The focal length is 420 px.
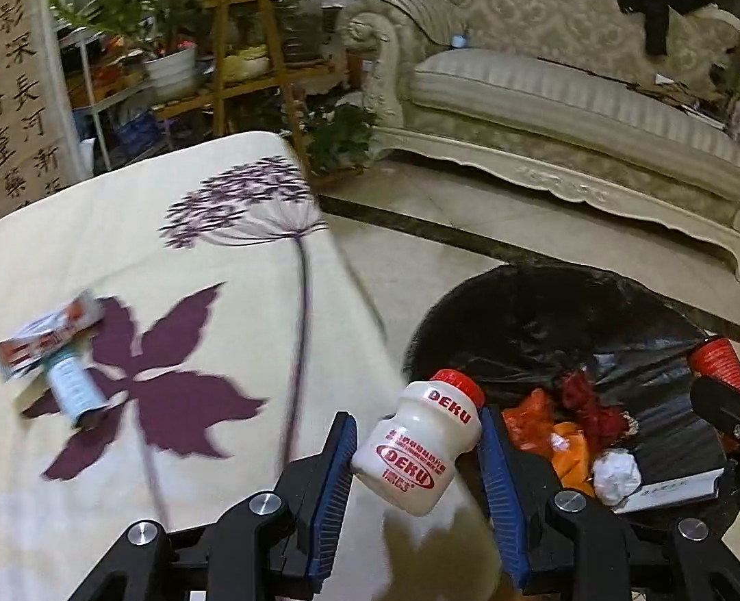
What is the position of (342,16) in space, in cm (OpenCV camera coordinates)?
(-13.3, -107.7, 132.7)

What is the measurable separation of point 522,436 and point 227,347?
21.0cm

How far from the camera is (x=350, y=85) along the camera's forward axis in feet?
8.20

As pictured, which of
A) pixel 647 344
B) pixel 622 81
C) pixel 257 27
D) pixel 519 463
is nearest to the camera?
pixel 519 463

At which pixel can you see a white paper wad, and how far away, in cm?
(615,474), 25.3 cm

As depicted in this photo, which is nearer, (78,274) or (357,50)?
(78,274)

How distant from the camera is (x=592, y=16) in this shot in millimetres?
1347

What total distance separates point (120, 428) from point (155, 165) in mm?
280

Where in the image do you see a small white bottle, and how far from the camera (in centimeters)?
(416,448), 9.9 centimeters

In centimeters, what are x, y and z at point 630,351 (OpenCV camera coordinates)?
(22.1, 4.2, 30.6)

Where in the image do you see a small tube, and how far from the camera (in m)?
[72,382], 0.161 m

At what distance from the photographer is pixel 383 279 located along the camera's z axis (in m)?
1.17

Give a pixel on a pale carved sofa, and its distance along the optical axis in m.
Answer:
(582, 99), 1.126 m

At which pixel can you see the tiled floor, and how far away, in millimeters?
[650,250], 1259 millimeters

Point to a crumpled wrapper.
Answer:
(47, 335)

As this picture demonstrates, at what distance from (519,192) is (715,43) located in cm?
125.0

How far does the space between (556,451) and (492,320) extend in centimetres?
12.7

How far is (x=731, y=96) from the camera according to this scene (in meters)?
1.08

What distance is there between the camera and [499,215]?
1392 mm

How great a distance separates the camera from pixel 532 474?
8.2 cm

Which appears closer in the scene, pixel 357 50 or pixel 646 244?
pixel 646 244

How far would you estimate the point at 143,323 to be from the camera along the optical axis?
0.20 meters

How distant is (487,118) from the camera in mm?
1306
